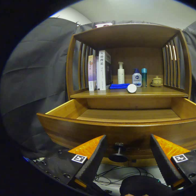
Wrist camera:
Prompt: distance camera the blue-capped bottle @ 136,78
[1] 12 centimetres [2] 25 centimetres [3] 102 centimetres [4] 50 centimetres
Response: 4

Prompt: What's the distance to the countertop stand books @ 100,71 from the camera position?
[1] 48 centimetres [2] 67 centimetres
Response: 1

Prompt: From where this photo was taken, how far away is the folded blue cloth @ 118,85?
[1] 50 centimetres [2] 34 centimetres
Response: 1

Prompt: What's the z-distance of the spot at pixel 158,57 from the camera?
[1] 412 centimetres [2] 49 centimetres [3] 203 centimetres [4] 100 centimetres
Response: 2

